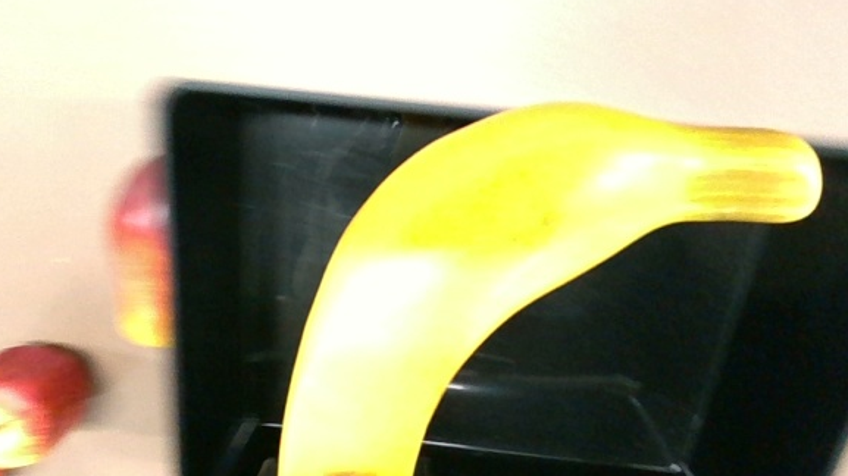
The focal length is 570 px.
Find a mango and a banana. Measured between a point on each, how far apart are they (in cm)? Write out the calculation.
Mango: pixel (143, 269), depth ~ 30.6 cm
Banana: pixel (424, 313), depth ~ 11.0 cm
Offset in the image plane ~ 13.8 cm
Depth offset = 30.6 - 11.0 = 19.6 cm
Distance = sqrt(offset in the image plane**2 + depth offset**2) = sqrt(13.8**2 + 19.6**2) = 24.0 cm
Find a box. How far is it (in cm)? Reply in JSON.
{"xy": [615, 431], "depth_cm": 37.8}
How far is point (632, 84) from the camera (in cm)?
30.4
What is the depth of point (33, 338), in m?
0.39
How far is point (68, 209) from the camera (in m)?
0.35
